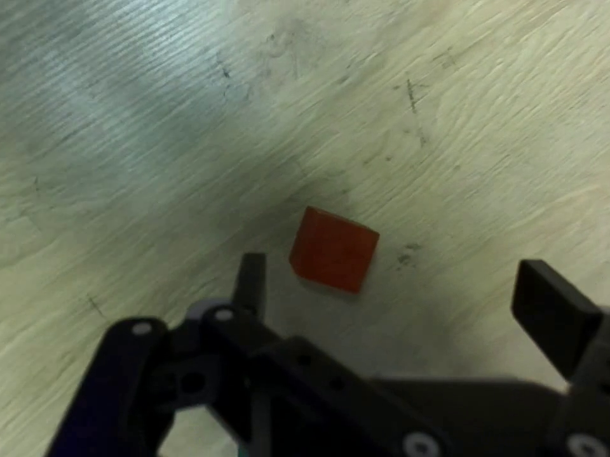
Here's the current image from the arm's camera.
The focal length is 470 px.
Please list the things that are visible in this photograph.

The photograph shows a red block, a pale wood-grained surface with dark marks, and a black gripper with visible screws.

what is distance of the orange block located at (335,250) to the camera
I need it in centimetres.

Roughly 30.2 cm from the viewpoint.

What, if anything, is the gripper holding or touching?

The gripper does not appear to be holding anything, as its jaws are open.

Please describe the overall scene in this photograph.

A small red block rests on a pale, wood-grained surface marked with dark scuffs and scratches. The black parts of an open gripper extend across the lower portion of the view. A greyish sheen is visible on the surface toward the upper left.

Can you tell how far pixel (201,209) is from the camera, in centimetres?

Close to 28.7 cm.

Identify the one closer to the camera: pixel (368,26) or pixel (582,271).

Pixel (368,26) is closer.

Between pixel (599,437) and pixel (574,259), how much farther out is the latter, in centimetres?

About 27.9 cm.

